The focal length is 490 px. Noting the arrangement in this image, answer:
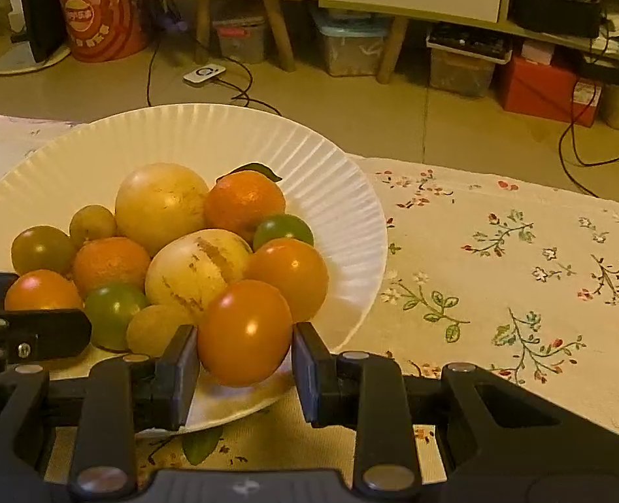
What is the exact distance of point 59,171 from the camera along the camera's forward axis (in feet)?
0.823

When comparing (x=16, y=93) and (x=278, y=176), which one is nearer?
(x=278, y=176)

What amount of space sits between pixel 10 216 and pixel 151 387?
0.185 m

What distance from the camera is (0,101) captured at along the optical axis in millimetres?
1041

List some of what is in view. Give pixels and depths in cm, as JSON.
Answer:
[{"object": "round orange tomato", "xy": [246, 333], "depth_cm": 13.0}]

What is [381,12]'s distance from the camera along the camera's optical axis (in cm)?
90.1

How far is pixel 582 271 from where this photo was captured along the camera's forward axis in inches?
9.71

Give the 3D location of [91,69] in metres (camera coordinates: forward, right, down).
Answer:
(1.127, -0.566, -0.482)

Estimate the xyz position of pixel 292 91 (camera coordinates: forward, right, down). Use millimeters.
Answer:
(1011, -32, -344)

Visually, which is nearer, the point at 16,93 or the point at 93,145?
the point at 93,145

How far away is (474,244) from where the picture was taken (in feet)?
0.852

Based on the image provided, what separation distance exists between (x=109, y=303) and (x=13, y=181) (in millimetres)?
115

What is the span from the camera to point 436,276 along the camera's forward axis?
0.797 ft

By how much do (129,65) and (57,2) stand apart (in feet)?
0.981

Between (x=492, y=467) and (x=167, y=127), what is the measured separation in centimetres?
26.4

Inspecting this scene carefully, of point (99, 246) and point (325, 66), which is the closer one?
point (99, 246)

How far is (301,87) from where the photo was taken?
102.2 centimetres

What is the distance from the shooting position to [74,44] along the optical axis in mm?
1125
